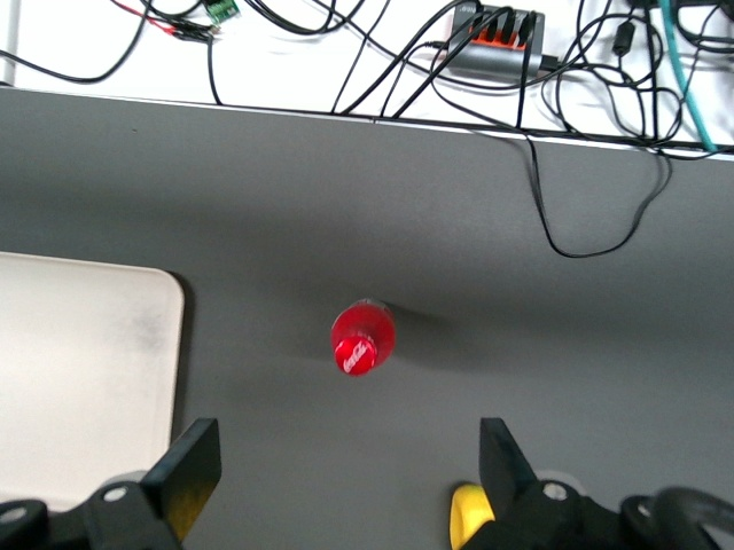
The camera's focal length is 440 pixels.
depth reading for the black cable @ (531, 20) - 43.8 cm
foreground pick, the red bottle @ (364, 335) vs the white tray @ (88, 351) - The red bottle
